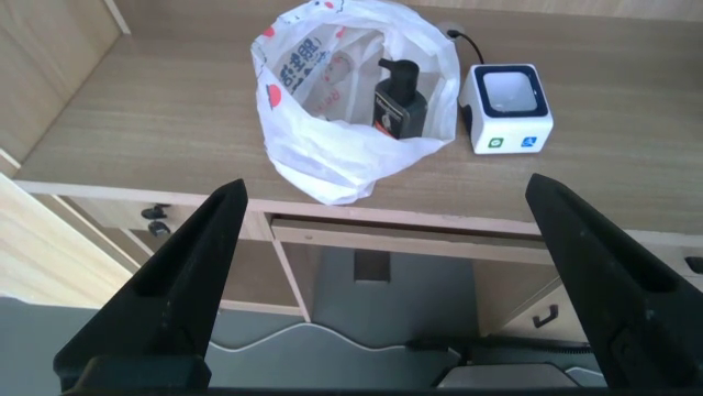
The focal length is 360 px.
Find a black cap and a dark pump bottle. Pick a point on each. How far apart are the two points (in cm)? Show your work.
Black cap: pixel (403, 69), depth ≈ 38.8 cm
Dark pump bottle: pixel (399, 100), depth ≈ 40.7 cm
Offset across the image ≈ 2.8 cm
Depth offset = 40.7 - 38.8 = 1.9 cm
Distance = √(offset across the image² + depth offset²) = √(2.8² + 1.9²) = 3.4 cm
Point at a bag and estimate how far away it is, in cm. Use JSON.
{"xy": [323, 45], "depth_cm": 55.3}
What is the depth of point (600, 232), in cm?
9.7
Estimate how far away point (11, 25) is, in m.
0.449
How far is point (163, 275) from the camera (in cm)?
8.7
